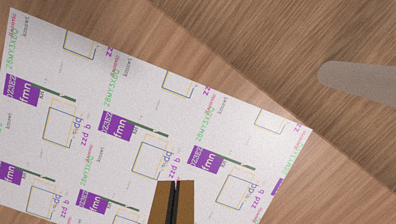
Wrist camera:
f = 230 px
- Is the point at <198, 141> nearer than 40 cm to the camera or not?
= Yes.
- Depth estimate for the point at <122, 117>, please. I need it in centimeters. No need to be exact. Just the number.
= 22
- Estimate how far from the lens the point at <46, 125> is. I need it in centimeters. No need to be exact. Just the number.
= 23
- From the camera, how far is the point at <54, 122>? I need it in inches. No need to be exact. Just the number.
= 9
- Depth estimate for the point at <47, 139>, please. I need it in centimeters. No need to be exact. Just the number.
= 23
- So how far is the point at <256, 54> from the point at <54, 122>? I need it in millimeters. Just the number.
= 701
